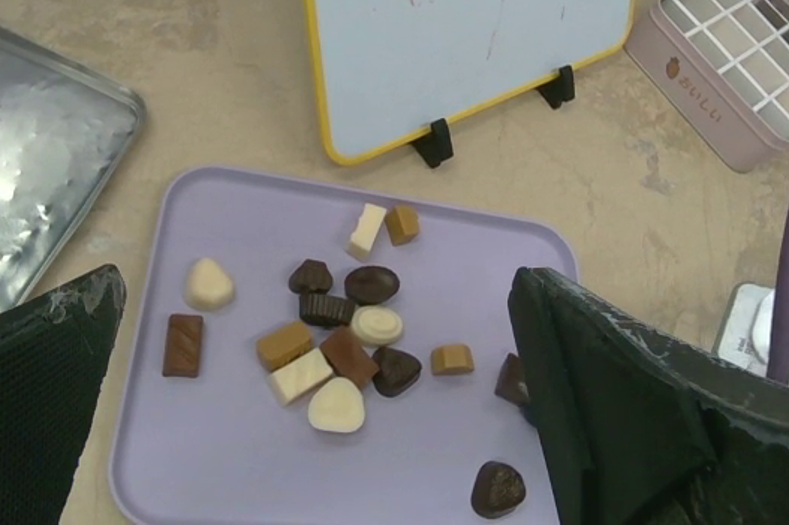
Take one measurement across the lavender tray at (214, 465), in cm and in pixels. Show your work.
True size: about 23.5 cm
Opposite edges: (135, 341), (496, 372)
Apparent size = sqrt((496 - 135)^2 + (372 - 341)^2) = 362 px
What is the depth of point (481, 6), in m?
0.48
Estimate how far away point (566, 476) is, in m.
0.12
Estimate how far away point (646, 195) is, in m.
0.56
